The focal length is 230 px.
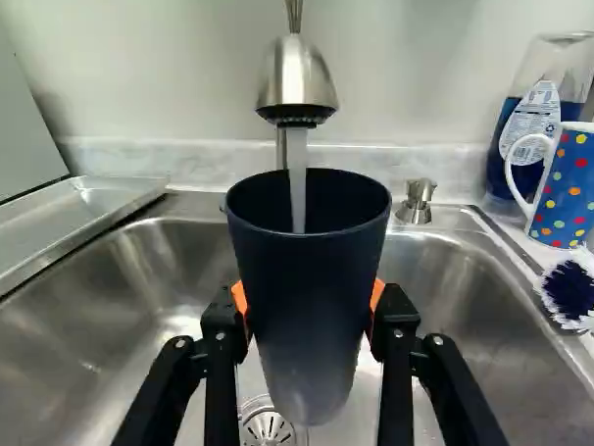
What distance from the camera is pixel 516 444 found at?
0.195m

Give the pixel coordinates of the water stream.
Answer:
(296, 170)

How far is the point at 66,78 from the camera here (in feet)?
1.537

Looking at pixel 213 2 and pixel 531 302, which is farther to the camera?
pixel 213 2

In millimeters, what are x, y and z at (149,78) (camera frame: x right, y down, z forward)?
(-266, -260, 443)

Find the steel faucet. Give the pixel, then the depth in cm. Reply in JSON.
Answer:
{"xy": [296, 82], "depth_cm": 13.1}

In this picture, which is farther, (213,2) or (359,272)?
(213,2)

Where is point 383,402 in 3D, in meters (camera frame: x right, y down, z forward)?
(0.034, 0.071, 0.087)

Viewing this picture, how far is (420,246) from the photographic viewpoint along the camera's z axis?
0.324 metres

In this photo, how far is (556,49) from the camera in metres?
0.277

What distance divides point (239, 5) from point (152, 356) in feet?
1.873

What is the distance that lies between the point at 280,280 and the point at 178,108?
0.490m

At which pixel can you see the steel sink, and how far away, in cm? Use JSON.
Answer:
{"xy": [171, 274], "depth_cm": 41.2}

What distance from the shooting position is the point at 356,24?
35.3 cm

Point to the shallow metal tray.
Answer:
(81,219)

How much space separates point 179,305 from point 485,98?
0.625 m

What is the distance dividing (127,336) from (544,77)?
707 mm

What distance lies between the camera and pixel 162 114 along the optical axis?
46.9cm

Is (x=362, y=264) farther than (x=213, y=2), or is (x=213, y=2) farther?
(x=213, y=2)

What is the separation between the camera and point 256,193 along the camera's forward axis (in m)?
0.141

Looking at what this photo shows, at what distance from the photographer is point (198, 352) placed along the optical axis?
11.8cm
